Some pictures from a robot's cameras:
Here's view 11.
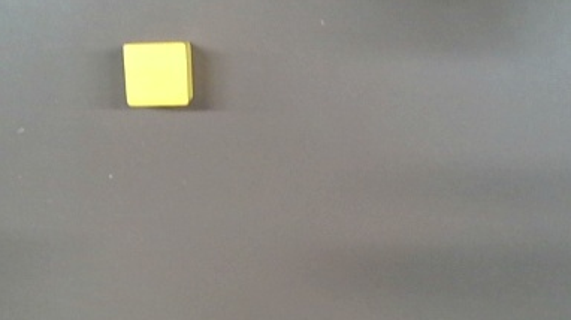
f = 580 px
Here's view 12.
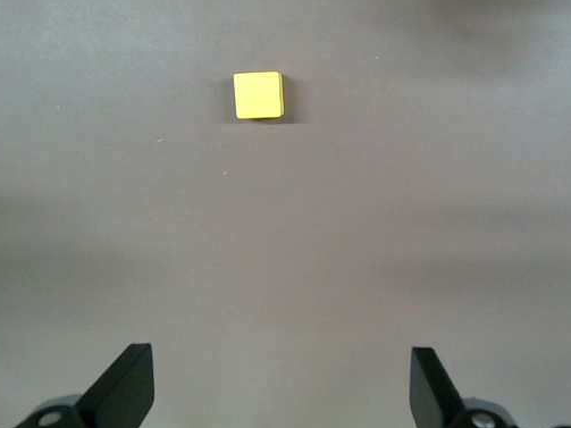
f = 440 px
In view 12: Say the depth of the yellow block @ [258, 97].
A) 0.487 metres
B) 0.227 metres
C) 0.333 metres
A)
